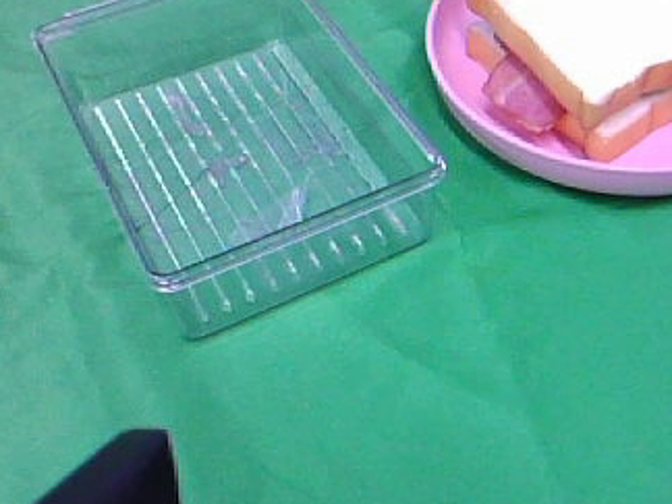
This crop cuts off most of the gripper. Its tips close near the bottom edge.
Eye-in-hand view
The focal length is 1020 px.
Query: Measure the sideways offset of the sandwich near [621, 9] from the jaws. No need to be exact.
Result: right: 0.10m
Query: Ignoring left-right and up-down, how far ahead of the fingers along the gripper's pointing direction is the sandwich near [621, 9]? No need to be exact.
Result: 0.42m
